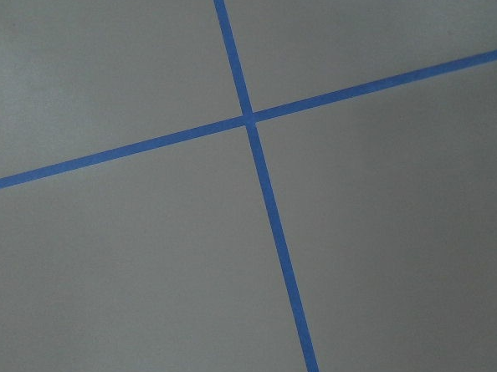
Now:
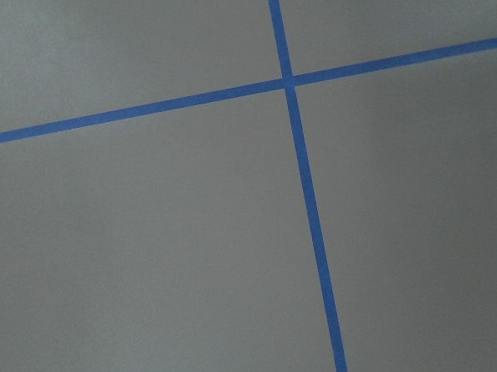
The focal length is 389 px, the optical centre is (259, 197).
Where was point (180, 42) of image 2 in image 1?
[140, 87]
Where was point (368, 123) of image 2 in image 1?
[329, 154]
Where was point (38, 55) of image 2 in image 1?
[2, 108]
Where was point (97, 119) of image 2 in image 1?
[63, 168]
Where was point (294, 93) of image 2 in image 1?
[255, 128]
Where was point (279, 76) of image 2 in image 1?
[240, 114]
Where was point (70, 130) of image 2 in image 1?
[37, 180]
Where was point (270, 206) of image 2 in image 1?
[238, 243]
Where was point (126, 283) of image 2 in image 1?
[99, 331]
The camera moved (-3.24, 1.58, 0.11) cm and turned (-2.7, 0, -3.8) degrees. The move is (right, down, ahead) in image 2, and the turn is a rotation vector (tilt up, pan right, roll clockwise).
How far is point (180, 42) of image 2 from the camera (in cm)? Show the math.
Match in image 1: (140, 87)
Lens distortion: small
Without the rotation = (140, 87) rotated by (2.7, 0, 3.8) degrees = (146, 59)
Parallax in x = 146 − 180 = -34 px
Pixels from centre = 146 − 259 = -113 px
Depth = (focal length × move right − pixels from centre × move ahead) ÷ parallax = (389 × (-3.24) − (-113) × 0.11) ÷ (-34) = (-1260.36 − (-12.43)) ÷ (-34) = -1247.93 ÷ (-34) = 36.7 cm
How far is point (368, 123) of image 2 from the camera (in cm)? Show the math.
Match in image 1: (329, 154)
Lens distortion: small
Without the rotation = (329, 154) rotated by (2.7, 0, 3.8) degrees = (333, 140)
Parallax in x = 333 − 368 = -35 px
Pixels from centre = 333 − 259 = 74 px
Depth = (focal length × move right − pixels from centre × move ahead) ÷ parallax = (389 × (-3.24) − 74 × 0.11) ÷ (-35) = (-1260.36 − 8.14) ÷ (-35) = -1268.5 ÷ (-35) = 36.2 cm
